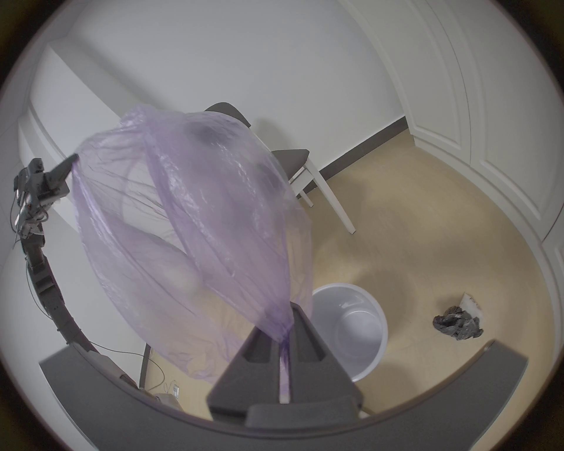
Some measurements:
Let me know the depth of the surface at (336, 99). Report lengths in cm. 66.0
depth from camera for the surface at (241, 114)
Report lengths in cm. 59.1
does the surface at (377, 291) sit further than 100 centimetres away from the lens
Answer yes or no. no
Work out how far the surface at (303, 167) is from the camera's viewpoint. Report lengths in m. 0.446
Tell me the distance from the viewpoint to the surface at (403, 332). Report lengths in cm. 31.9
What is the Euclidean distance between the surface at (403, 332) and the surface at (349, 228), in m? 0.446
